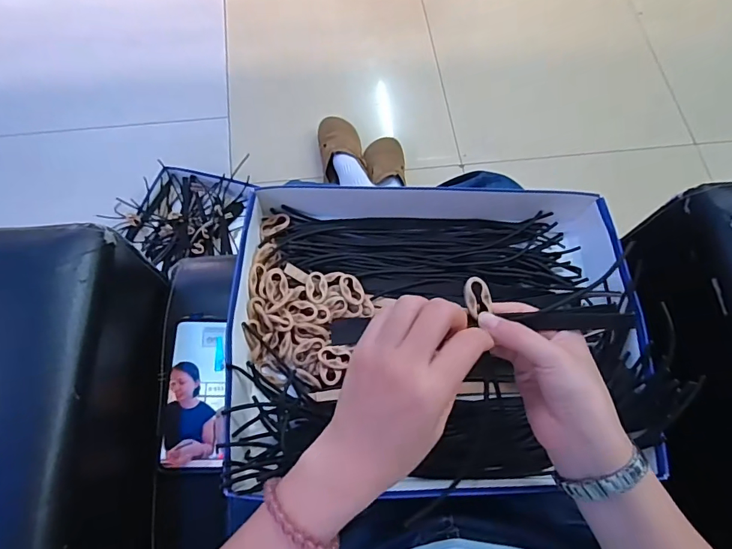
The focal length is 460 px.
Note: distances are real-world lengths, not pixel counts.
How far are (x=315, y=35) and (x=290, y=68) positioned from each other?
0.12m

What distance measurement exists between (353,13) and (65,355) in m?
1.16

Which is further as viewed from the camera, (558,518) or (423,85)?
(423,85)

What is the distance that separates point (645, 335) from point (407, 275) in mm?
221

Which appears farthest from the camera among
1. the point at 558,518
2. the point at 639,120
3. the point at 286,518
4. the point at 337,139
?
the point at 639,120

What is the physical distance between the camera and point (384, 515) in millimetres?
376

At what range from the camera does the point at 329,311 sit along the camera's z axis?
1.423 ft

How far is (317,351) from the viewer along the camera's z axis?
426 millimetres

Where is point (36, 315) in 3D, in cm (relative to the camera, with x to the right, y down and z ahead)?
(-28.9, 3.6, 40.6)

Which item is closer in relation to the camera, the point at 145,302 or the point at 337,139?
the point at 145,302

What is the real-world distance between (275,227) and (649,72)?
3.941ft

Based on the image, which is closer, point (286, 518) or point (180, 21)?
point (286, 518)

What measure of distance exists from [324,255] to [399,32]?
1.01m

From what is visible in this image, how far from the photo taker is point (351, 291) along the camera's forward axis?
443 millimetres

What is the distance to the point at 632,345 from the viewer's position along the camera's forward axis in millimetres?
413

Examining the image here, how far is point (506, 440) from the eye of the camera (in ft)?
1.31

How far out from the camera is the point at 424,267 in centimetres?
46.5

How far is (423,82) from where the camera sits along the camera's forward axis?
118.2cm

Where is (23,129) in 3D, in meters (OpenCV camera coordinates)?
(-0.816, -0.345, 1.102)

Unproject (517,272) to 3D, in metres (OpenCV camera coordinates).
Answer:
(0.155, -0.002, 0.466)

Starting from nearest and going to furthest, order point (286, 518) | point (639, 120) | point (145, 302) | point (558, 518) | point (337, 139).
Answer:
1. point (286, 518)
2. point (558, 518)
3. point (145, 302)
4. point (337, 139)
5. point (639, 120)

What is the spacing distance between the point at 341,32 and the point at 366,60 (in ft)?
0.34

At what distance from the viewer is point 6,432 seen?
361 mm
